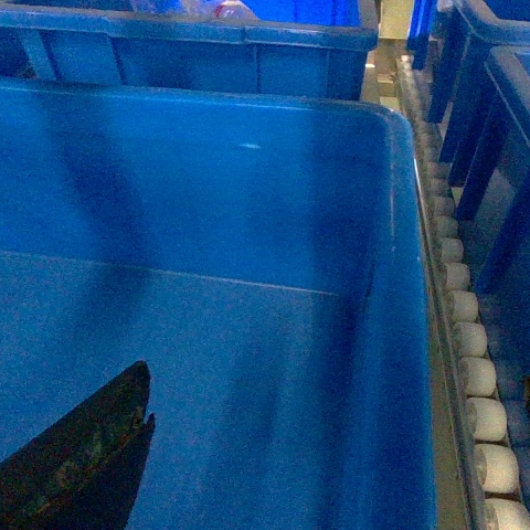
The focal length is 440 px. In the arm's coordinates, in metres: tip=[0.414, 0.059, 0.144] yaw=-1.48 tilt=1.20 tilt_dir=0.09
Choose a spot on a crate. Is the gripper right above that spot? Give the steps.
Crate: pixel (307, 49)
Where the gripper would land: (306, 522)
Gap right in the picture ≈ -0.005 m
Gap up in the picture ≈ 0.348 m
Picture right, in the arm's axes = (cos(yaw), sin(yaw)) = (cos(-1.48), sin(-1.48)) = (0.091, -0.996)
Picture up, in the arm's axes = (-sin(yaw), cos(yaw)) = (0.996, 0.091)
Move = gap right · picture right + gap up · picture up = -0.005 · (0.091, -0.996) + 0.348 · (0.996, 0.091) = (0.346, 0.037) m
New position = tip + move = (0.414, 0.059) + (0.346, 0.037) = (0.760, 0.096) m
Distance to move = √(0.346² + 0.037²) = 0.348 m
Lined up (within 0.02 m)? 0.348 ≥ 0.02, so no
